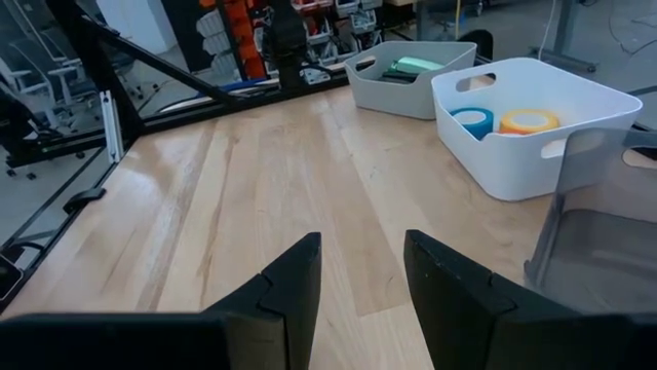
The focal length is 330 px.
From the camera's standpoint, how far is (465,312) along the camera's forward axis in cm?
6.7

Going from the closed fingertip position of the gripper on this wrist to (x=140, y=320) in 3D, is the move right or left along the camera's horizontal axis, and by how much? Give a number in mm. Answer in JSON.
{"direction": "left", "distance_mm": 30}

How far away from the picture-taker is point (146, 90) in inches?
167.58

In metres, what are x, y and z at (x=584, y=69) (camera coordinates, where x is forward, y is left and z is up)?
(2.646, -2.066, 0.944)

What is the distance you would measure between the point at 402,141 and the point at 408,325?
11.64 inches

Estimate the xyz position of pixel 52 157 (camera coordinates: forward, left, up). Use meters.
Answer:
(0.736, 0.620, 0.064)

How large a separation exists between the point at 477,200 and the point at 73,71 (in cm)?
445.1

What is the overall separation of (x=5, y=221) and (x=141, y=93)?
2379 mm

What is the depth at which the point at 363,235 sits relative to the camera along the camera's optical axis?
1.142 ft

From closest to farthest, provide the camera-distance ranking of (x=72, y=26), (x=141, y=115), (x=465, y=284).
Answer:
(x=465, y=284) → (x=72, y=26) → (x=141, y=115)

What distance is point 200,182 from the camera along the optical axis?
0.510 m

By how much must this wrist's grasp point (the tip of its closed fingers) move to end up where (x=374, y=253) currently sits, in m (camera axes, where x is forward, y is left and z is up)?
(0.216, -0.034, -0.047)

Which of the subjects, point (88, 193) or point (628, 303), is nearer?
point (628, 303)

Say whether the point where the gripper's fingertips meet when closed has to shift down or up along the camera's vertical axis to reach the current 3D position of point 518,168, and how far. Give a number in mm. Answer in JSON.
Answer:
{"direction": "up", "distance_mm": 36}

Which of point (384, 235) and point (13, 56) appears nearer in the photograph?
point (384, 235)

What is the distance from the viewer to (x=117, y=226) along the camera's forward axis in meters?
0.454

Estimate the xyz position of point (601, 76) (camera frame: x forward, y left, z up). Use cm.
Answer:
(250.4, -208.1, 83.8)

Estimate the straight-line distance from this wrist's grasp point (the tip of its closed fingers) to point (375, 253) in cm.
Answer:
22.4

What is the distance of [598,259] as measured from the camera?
10.61 inches

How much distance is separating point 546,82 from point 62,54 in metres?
4.716

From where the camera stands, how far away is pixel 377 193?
400mm

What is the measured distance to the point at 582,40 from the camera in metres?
3.137

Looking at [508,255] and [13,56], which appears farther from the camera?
[13,56]

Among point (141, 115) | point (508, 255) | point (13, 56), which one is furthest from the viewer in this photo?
point (13, 56)

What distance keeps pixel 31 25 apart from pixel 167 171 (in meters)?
4.425

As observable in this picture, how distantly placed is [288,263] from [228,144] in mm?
563

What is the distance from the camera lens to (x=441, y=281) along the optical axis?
7.7cm
